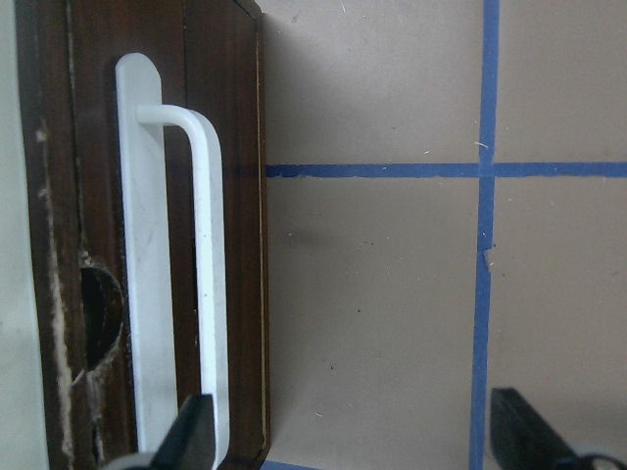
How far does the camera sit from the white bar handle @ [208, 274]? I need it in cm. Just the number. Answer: 18.6
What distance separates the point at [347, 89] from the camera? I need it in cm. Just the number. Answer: 32.5
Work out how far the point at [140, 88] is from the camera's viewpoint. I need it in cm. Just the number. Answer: 18.5
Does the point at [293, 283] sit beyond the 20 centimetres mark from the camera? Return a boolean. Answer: true
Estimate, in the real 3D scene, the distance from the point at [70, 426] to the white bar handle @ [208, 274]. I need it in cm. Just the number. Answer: 7.2
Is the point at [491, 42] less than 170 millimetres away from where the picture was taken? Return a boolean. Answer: false
